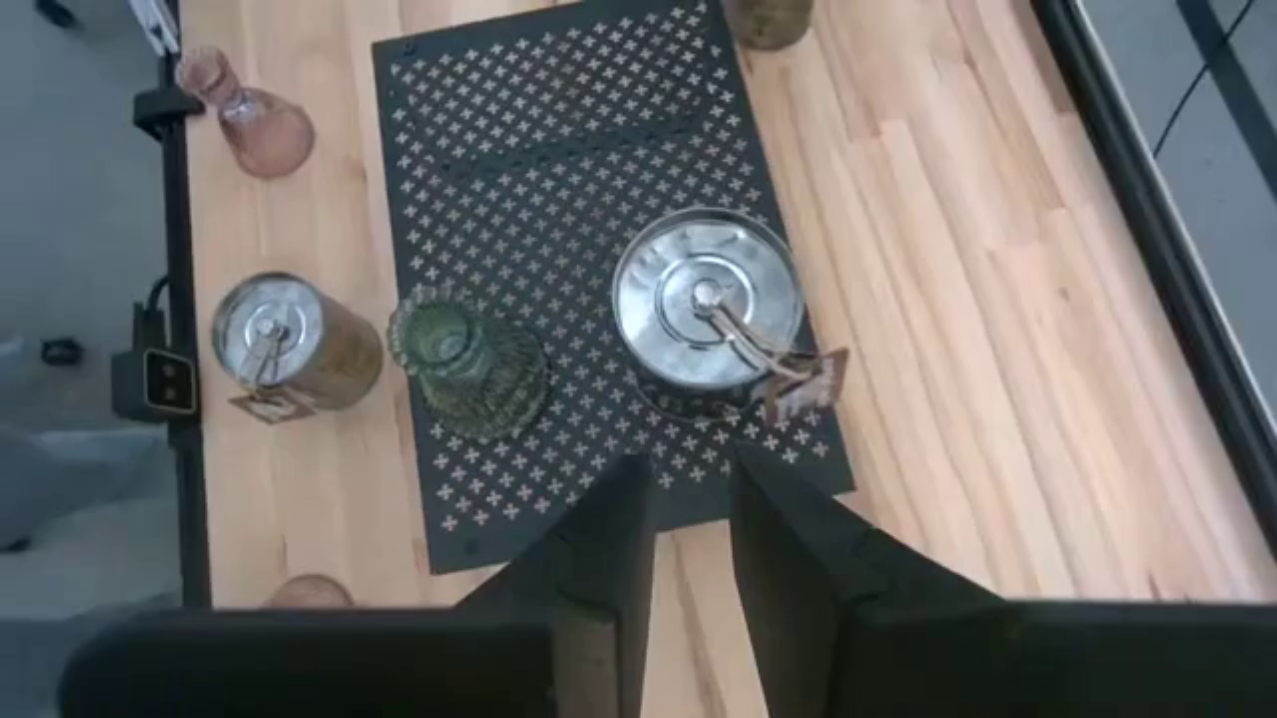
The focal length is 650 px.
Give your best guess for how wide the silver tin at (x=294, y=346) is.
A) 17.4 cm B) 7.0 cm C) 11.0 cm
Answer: B) 7.0 cm
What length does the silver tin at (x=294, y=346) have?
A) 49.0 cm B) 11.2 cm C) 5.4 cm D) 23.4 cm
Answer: B) 11.2 cm
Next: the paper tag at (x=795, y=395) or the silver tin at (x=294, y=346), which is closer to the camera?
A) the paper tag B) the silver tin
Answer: A) the paper tag
